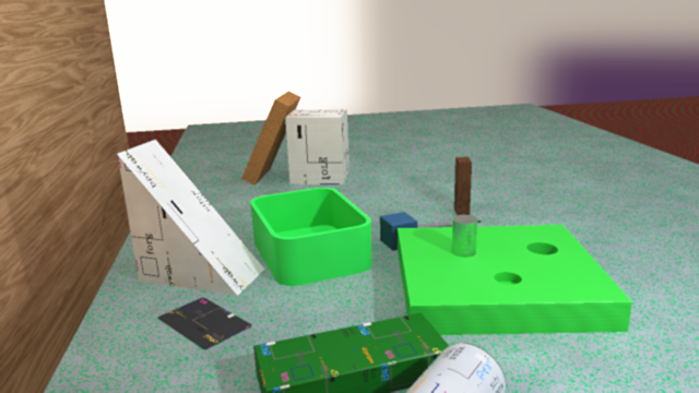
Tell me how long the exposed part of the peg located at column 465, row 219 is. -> ~3.9 cm.
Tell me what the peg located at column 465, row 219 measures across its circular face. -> ~2.6 cm.
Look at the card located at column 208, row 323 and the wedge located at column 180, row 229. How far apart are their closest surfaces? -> ~1.5 cm.
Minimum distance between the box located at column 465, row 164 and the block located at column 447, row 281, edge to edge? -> ~11.9 cm.
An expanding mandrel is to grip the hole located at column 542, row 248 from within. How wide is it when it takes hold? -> ~3.3 cm.
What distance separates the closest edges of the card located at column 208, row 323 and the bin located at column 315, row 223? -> ~7.3 cm.
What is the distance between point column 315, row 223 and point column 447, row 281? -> ~26.7 cm.
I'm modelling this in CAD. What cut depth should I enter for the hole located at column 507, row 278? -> ~1.0 cm.
